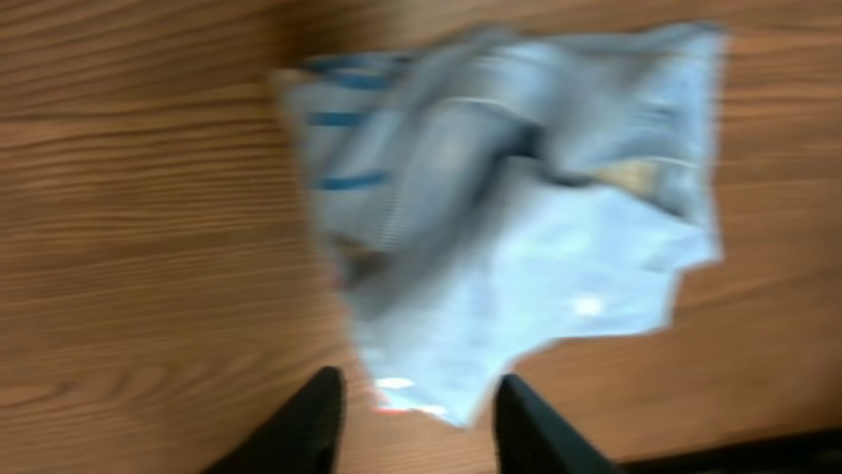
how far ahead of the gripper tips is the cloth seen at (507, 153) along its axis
10.3 cm
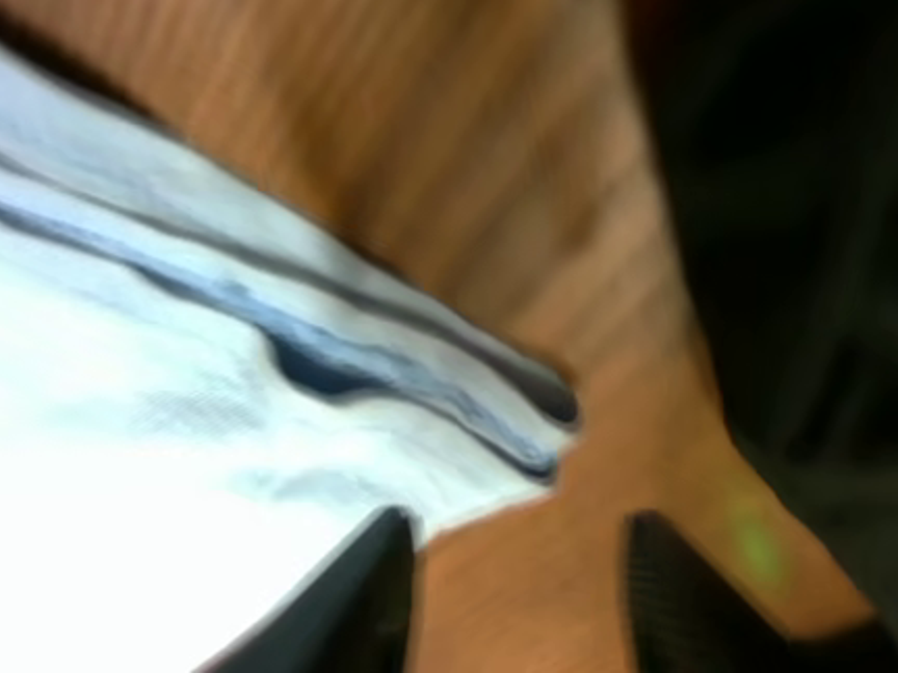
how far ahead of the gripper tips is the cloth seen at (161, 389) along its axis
3.3 cm
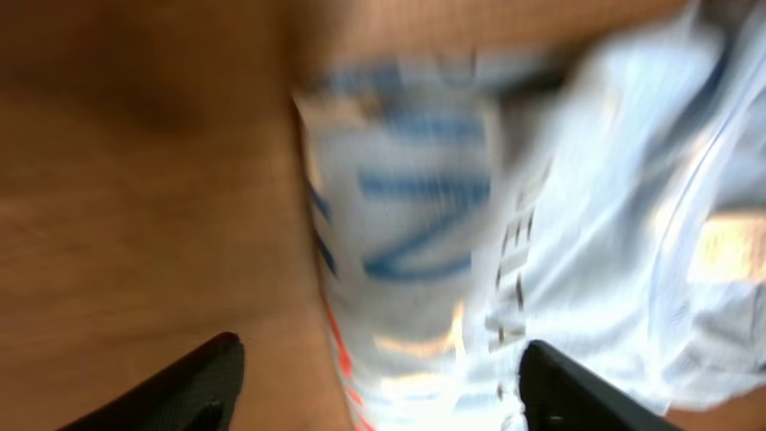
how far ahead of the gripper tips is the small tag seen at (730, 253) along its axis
5.6 cm
